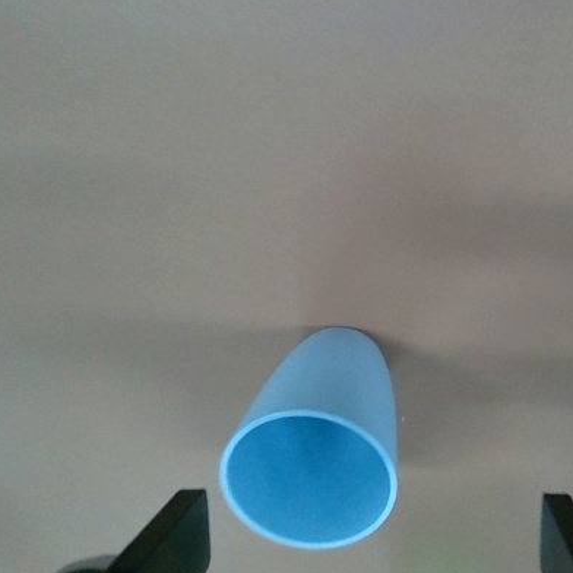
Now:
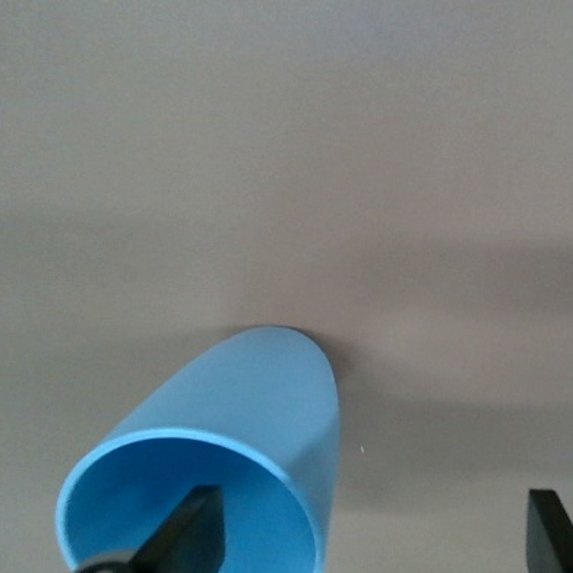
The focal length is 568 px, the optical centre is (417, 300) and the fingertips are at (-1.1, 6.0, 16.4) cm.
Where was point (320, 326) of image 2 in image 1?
[376, 325]
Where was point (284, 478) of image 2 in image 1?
[374, 443]
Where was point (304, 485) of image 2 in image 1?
[385, 447]
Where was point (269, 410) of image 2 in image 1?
[355, 395]
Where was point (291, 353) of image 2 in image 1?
[356, 347]
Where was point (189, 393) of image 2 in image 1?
[298, 383]
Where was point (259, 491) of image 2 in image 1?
[351, 453]
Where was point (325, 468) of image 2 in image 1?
[392, 435]
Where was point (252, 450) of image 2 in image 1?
[352, 424]
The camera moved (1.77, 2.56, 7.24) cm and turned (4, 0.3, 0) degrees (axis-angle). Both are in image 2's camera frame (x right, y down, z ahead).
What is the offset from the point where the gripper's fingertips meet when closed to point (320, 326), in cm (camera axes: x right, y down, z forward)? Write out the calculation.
Match in image 1: (376, 325)
Lens distortion: small
Without the rotation = (376, 325) rotated by (-4, -0.3, 0) degrees = (373, 365)
Shift in x = 373 - 320 = 53 px
Pixels from centre = 373 - 417 = -44 px
Depth = (focal length · move right - pixels from centre · move ahead) / shift = (568 · 1.77 - (-44) · 7.24) / 53 = (1005.36 - (-318.56)) / 53 = 1323.92 / 53 = 25.0 cm
Right of the camera = (x - centre x) · depth / focal length = (320 - 417) · 25.0 / 568 = -4.3 cm
Down from the camera = (y - centre y) · depth / focal length = (326 - 300) · 25.0 / 568 = 1.1 cm
From the fingertips = (right, down, depth) - fingertips = (-4.3, 1.1, 25.0) - (-1.1, 6.0, 16.4) = (-3.2, -4.9, 8.6) cm
Between the fingers? no
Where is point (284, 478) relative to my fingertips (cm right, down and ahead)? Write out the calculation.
Match in image 1: (374, 443)
Lens distortion: small
Without the rotation = (374, 443) rotated by (-4, -0.3, 0) degrees = (370, 486)
Shift in x = 370 - 284 = 86 px
Pixels from centre = 370 - 417 = -47 px
Depth = (focal length · move right - pixels from centre · move ahead) / shift = (568 · 1.77 - (-47) · 7.24) / 86 = (1005.36 - (-340.28)) / 86 = 1345.64 / 86 = 15.6 cm
Right of the camera = (x - centre x) · depth / focal length = (284 - 417) · 15.6 / 568 = -3.7 cm
Down from the camera = (y - centre y) · depth / focal length = (478 - 300) · 15.6 / 568 = 4.9 cm
From the fingertips = (right, down, depth) - fingertips = (-3.7, 4.9, 15.6) - (-1.1, 6.0, 16.4) = (-2.6, -1.1, -0.8) cm
Between the fingers? maybe
